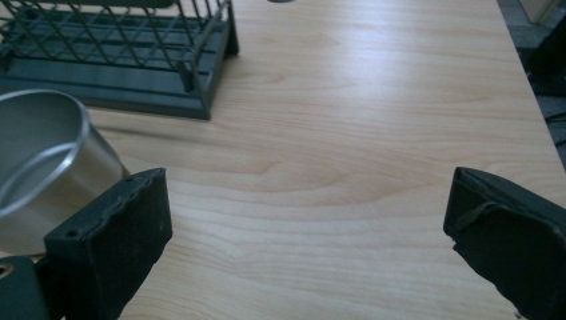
Estimate the true distance between the surface at (111, 90) and the surface at (403, 187).
Approximately 10 in.
For this image, is the surface at (111, 90) less than 20 in away from the camera? Write 1 for yes and 0 for no.
1
Of the two, the surface at (191, 290) and the surface at (293, 87), which is closest to the camera?
The surface at (191, 290).
Now find how far the surface at (293, 87) is from the surface at (263, 264).
Approximately 6 in.
Which object, the surface at (441, 58) or the surface at (184, 296), has more distance to the camera?
The surface at (441, 58).
From this vantage point, how far off is the surface at (403, 187)?
Approximately 8 in.
From this vantage point, how far off is the surface at (263, 264)?
Approximately 7 in.
